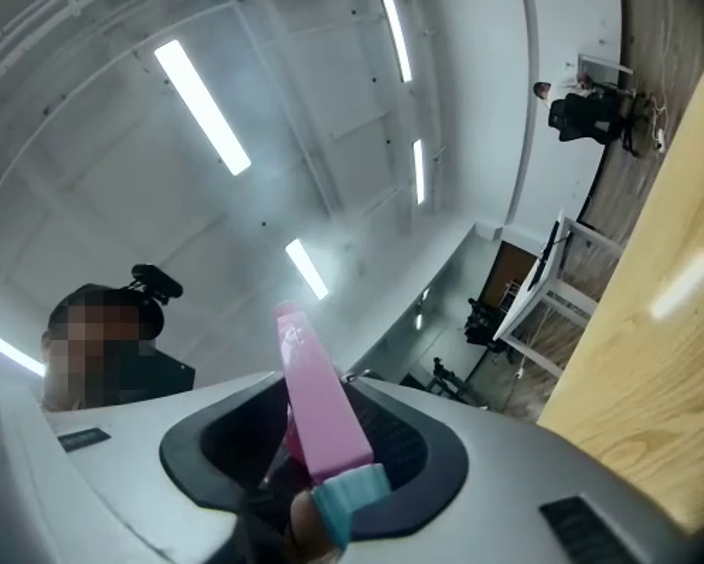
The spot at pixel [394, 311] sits 469 centimetres from the camera.
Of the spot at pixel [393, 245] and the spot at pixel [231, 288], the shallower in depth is the spot at pixel [231, 288].
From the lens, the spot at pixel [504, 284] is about 576 centimetres away.
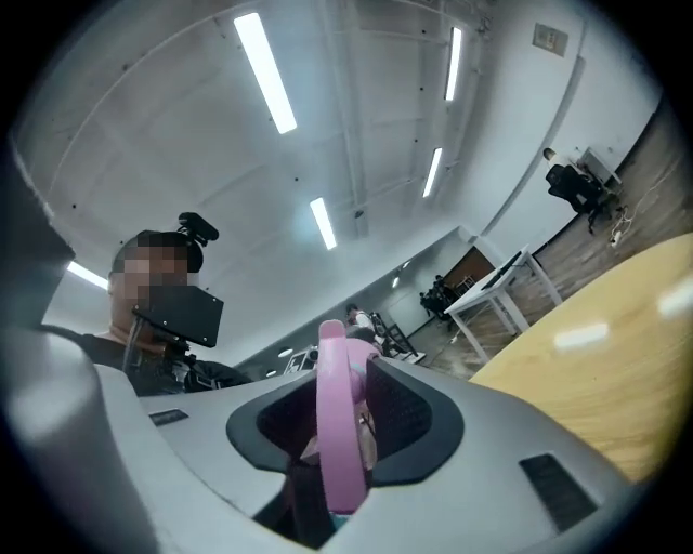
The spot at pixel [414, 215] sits 520 centimetres from the camera.
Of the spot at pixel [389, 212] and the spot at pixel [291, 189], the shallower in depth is the spot at pixel [291, 189].
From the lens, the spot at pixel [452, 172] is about 394 centimetres away.
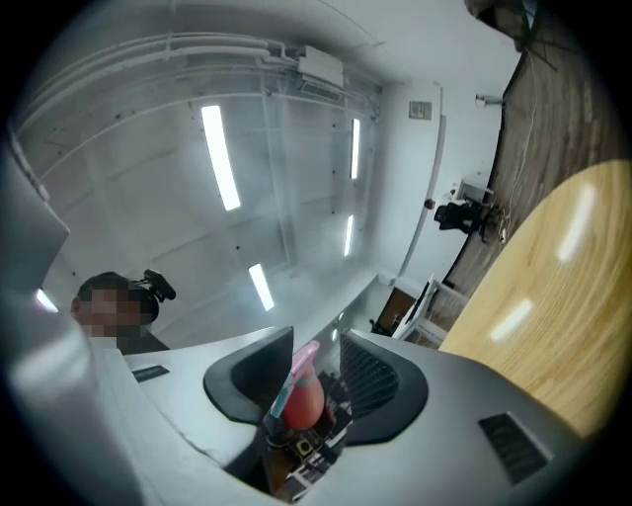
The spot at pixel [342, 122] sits 316 centimetres from the camera.
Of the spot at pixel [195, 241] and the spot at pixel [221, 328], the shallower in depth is the spot at pixel [195, 241].
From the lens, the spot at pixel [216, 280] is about 297 centimetres away.
